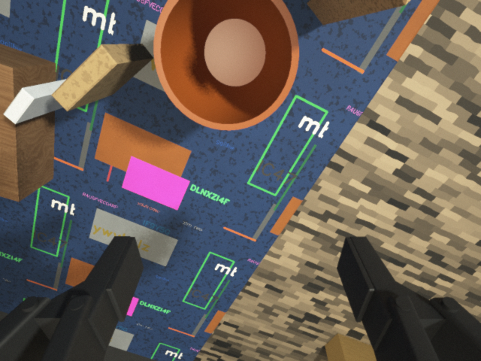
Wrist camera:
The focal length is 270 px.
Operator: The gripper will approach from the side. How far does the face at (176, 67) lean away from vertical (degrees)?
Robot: 7°
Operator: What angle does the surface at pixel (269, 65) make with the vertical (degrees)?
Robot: 13°
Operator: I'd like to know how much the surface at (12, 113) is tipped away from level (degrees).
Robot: 0°
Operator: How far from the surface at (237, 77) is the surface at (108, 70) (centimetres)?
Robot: 9 cm
